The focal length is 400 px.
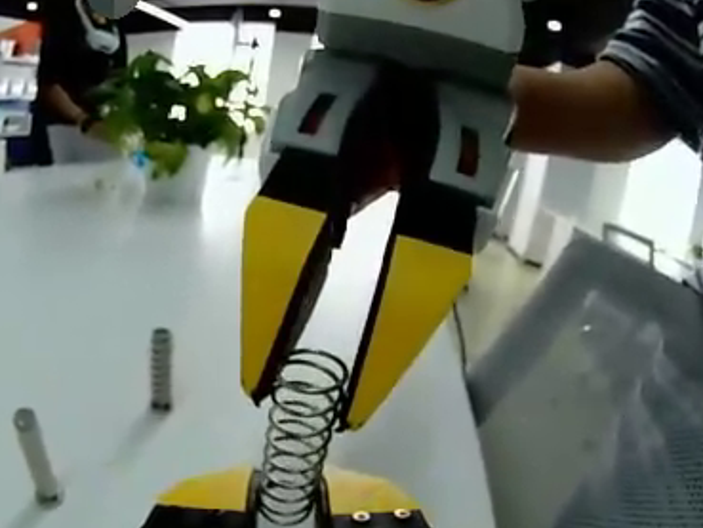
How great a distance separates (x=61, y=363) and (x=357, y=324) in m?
0.282

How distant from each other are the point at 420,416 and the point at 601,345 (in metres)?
0.149

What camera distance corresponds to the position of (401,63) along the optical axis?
0.145 meters

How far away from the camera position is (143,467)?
0.179 m

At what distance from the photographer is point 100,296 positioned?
0.346 m

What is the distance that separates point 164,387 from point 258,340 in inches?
7.15

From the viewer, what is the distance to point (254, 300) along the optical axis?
88mm

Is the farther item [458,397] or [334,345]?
[334,345]

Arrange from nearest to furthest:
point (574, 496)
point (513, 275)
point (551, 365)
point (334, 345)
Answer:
1. point (574, 496)
2. point (551, 365)
3. point (334, 345)
4. point (513, 275)

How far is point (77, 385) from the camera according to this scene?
0.725ft

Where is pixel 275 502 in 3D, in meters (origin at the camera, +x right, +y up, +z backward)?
(-0.018, -0.063, -0.092)

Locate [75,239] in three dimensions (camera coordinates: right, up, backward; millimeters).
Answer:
(-393, 40, -481)

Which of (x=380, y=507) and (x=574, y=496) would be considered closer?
(x=380, y=507)

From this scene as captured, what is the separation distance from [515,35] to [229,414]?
0.260 meters

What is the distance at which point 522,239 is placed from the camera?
456.8 centimetres

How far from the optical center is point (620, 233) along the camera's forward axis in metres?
1.860

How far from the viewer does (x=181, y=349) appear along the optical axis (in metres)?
0.301
